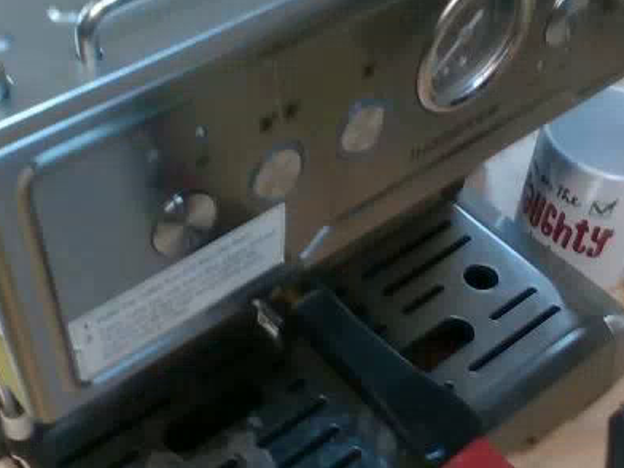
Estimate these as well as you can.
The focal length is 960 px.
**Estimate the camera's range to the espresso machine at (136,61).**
around 205 mm

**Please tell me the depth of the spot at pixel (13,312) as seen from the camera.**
around 221 mm

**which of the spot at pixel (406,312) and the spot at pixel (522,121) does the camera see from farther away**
the spot at pixel (406,312)

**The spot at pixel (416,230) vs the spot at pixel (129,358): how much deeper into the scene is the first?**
around 286 mm

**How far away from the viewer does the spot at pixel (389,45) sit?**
around 258 mm

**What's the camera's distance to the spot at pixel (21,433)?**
around 415 mm

